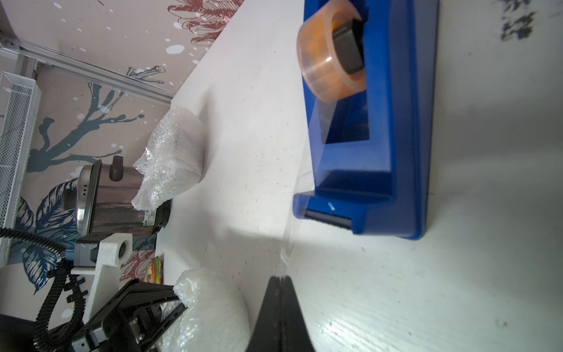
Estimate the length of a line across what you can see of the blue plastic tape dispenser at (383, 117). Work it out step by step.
Real span ≈ 7.3 cm
Edge pixels: (306, 113), (432, 120)
Span in pixels = √((432 − 306)² + (120 − 113)²) = 126 px
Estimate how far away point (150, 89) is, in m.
0.730
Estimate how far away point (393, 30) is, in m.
0.089
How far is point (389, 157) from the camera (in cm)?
9.6
